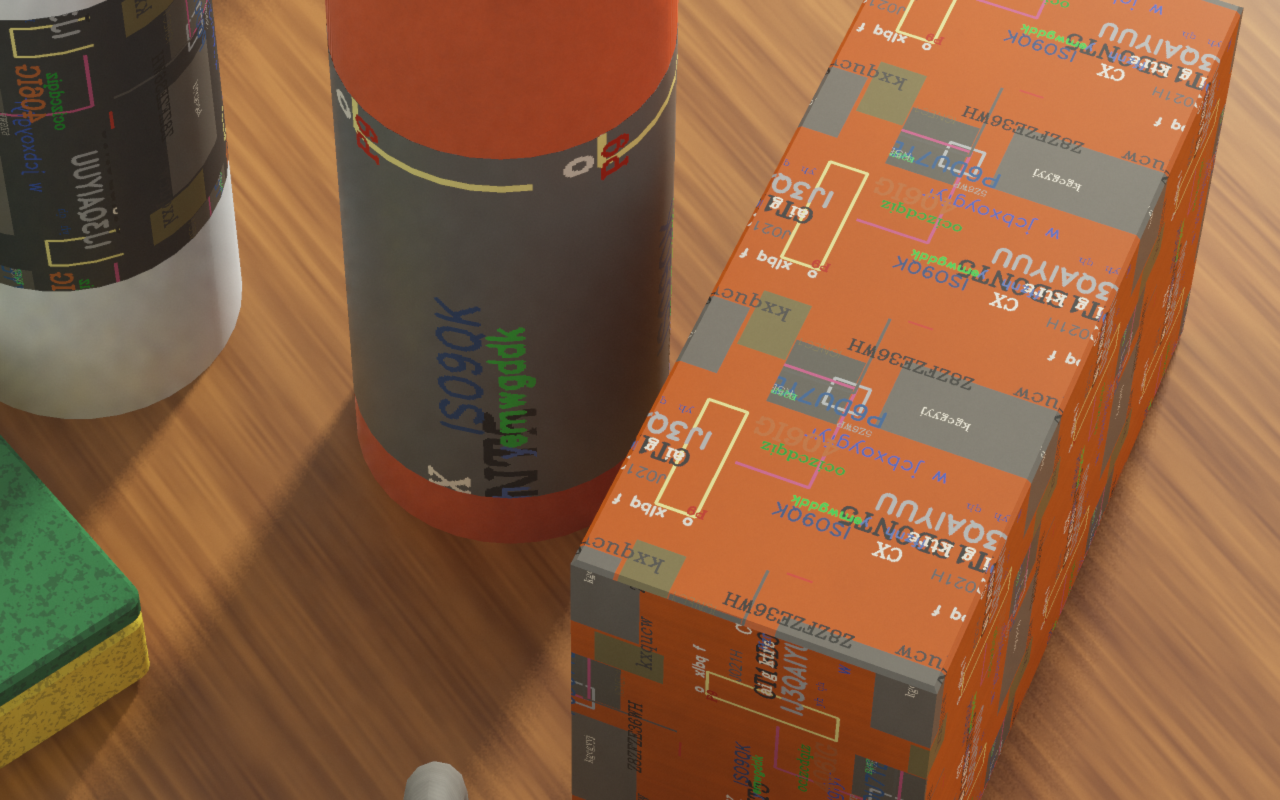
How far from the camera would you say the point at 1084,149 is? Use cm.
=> The distance from the camera to the point at 1084,149 comes out to 72.4 centimeters.
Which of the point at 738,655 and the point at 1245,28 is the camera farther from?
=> Checking the point at 738,655 against the point at 1245,28, the farther from the camera turns out to be the point at 1245,28.
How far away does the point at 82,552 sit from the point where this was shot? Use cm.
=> The point at 82,552 appears at a camera distance of 75.7 centimeters.
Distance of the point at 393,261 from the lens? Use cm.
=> The point at 393,261 lies at roughly 73.2 centimeters from the camera.
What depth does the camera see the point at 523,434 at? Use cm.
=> Relative to the camera, the point at 523,434 sits at a depth of 76.2 centimeters.
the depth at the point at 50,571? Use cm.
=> The distance from the camera to the point at 50,571 comes out to 75.5 centimeters.
